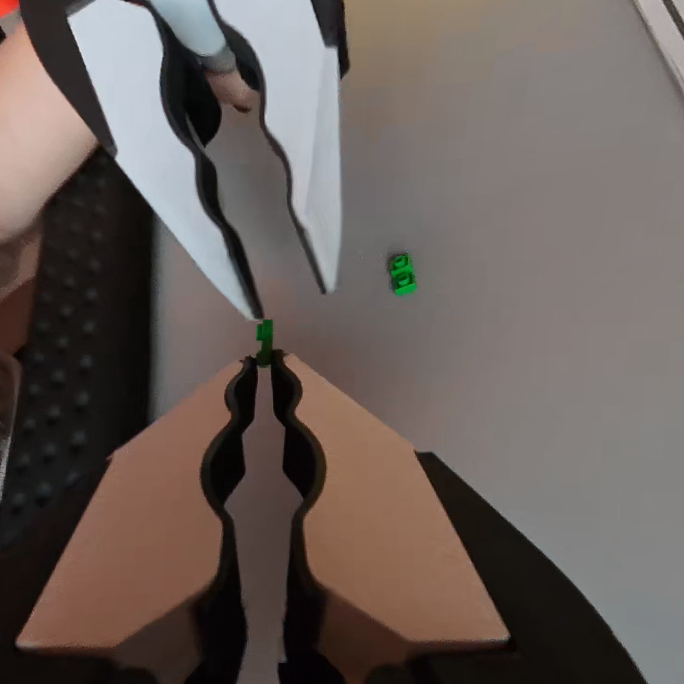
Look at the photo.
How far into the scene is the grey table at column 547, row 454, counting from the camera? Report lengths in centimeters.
16.5 centimeters

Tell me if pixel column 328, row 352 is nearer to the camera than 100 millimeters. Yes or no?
no

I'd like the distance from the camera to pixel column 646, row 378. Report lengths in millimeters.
165 millimeters

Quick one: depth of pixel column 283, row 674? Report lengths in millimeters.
164 millimeters

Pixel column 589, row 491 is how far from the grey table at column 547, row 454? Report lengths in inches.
0.6 inches

